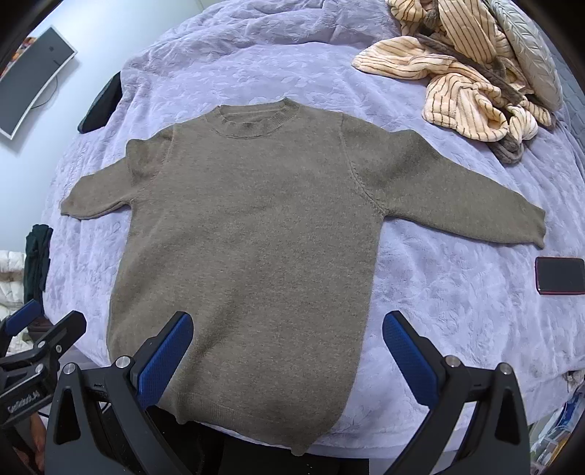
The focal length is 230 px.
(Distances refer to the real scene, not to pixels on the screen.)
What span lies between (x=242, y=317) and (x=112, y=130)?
63.9 centimetres

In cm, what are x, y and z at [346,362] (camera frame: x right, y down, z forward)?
(7.0, 13.3, 23.3)

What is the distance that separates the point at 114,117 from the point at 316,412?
2.729 ft

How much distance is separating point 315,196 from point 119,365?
29.1cm

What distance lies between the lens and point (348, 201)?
0.294 m

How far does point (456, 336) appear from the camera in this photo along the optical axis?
8.73 inches

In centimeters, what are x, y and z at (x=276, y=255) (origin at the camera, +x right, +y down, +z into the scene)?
(-1.4, 0.9, 28.6)

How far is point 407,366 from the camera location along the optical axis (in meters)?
0.079

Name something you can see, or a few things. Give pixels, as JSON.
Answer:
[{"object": "dark phone", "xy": [559, 276]}, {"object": "grey cushion", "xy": [530, 55]}]

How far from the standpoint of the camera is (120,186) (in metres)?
0.376

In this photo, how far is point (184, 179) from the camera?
34.1 centimetres

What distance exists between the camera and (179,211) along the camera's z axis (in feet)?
1.074

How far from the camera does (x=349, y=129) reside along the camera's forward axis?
0.322 meters

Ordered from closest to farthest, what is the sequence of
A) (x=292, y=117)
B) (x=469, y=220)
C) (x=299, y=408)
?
(x=299, y=408) < (x=469, y=220) < (x=292, y=117)

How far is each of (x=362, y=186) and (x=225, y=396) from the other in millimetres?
341

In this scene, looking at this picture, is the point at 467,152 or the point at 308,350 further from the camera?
the point at 467,152

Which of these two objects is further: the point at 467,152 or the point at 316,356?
the point at 467,152

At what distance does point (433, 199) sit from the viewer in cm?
27.7
